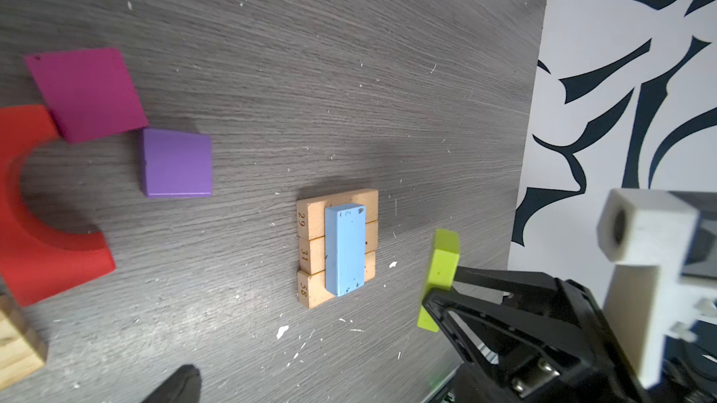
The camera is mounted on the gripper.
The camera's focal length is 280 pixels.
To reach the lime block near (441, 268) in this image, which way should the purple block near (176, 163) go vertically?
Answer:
Down
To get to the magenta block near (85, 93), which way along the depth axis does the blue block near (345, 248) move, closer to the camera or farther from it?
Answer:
Closer
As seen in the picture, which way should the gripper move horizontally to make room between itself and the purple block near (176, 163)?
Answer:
Right
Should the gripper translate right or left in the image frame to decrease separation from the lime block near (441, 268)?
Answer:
Right
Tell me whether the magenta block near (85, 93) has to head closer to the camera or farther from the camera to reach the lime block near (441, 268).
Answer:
Farther
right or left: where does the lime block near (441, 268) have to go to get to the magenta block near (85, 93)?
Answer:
Left
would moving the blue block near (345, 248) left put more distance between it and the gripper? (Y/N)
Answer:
N
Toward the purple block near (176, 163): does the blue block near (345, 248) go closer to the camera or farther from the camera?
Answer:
Closer
